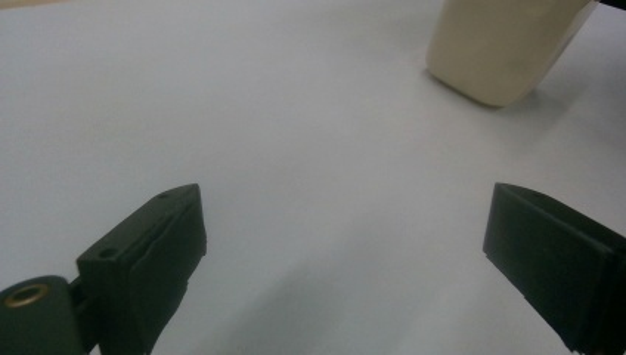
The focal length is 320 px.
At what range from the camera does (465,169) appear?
0.663 feet

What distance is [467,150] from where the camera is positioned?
0.214 metres

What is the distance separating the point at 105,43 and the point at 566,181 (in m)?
0.355

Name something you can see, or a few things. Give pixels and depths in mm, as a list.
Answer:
- cup (501,45): 212 mm

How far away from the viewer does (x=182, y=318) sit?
13.2cm

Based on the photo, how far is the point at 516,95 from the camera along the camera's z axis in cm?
23.0

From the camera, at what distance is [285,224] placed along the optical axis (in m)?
0.165

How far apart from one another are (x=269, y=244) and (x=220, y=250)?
2.3 cm

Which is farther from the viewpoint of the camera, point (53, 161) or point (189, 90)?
point (189, 90)

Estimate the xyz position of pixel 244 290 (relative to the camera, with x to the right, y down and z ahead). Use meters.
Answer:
(-0.031, 0.050, 0.142)

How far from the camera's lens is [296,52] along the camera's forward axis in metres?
0.277

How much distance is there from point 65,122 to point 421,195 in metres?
0.223

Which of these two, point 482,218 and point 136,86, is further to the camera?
point 136,86

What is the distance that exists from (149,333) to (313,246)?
10.2cm

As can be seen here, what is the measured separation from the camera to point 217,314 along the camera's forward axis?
5.30 inches

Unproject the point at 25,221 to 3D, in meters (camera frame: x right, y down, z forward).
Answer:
(-0.139, 0.021, 0.154)

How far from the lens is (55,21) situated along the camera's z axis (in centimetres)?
27.7

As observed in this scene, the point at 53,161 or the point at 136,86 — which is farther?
the point at 136,86
